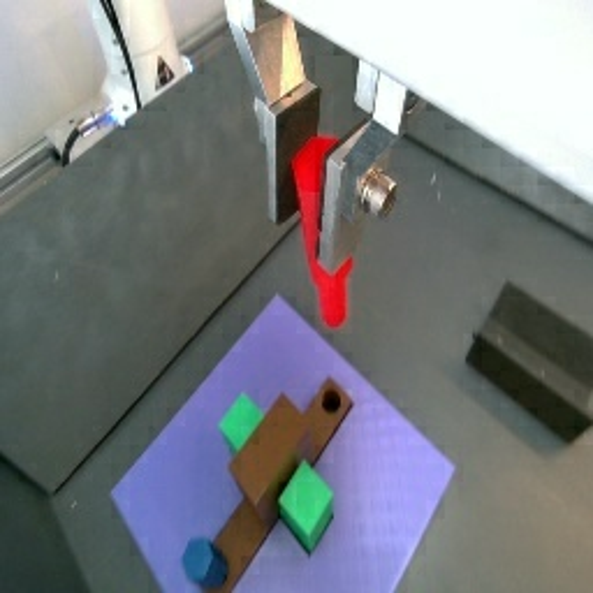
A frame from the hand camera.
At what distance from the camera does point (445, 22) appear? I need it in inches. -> 2.5 inches
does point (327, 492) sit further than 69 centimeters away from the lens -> no
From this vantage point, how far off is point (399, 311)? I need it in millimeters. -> 472 millimeters
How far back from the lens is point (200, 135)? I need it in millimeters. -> 470 millimeters
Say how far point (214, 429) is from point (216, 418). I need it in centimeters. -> 0.9 centimeters
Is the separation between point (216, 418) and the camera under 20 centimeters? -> no
